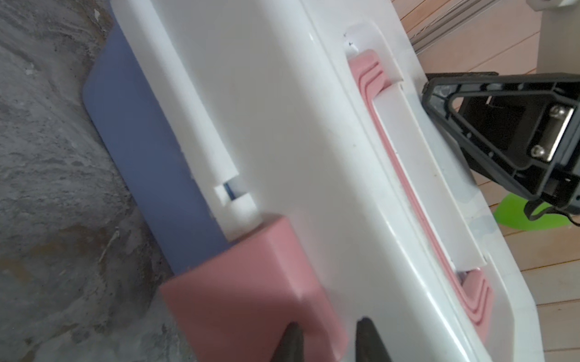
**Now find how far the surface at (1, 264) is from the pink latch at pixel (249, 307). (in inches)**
3.9

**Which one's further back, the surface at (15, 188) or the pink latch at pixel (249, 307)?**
surface at (15, 188)

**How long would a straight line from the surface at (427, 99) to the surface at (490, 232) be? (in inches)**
3.3

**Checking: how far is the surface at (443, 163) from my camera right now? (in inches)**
5.9

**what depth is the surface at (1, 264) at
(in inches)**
5.3

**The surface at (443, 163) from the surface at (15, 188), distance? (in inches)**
7.5

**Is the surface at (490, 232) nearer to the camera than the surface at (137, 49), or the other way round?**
surface at (137, 49)

